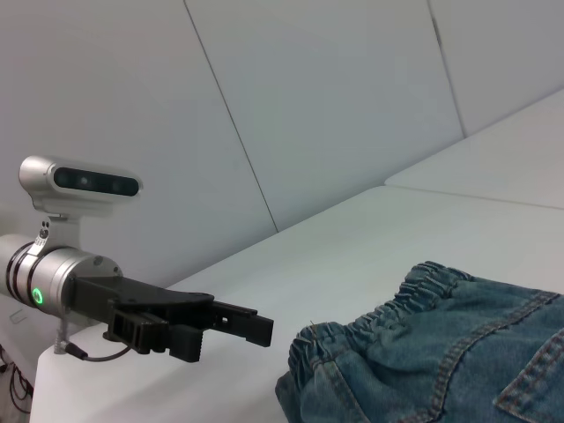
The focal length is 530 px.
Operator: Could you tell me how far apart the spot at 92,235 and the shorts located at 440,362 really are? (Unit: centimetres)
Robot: About 59.2 cm
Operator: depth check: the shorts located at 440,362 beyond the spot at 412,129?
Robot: No
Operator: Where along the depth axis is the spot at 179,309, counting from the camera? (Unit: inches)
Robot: About 15.6 in
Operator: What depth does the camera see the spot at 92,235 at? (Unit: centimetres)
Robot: About 79.4 cm
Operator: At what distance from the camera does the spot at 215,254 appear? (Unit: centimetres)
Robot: About 87.3 cm
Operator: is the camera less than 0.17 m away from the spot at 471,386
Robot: No
